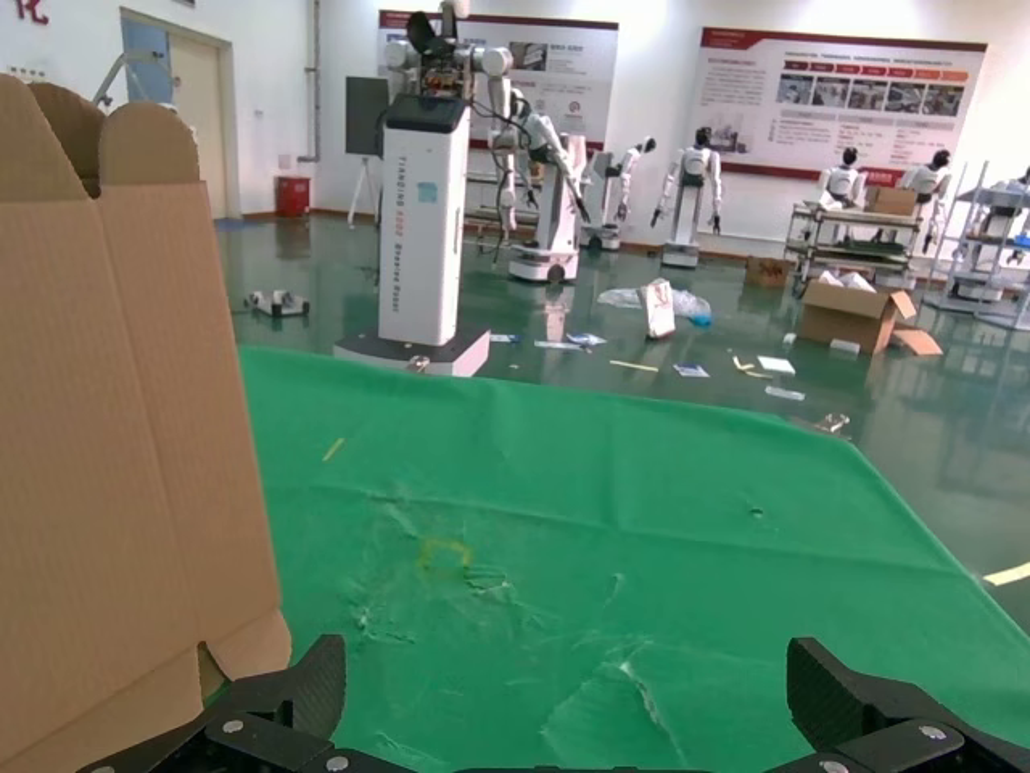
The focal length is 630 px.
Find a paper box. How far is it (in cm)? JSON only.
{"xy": [766, 272], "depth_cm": 576.2}
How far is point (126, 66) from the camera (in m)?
4.466
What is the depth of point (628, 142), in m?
6.045
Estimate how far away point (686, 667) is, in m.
0.385
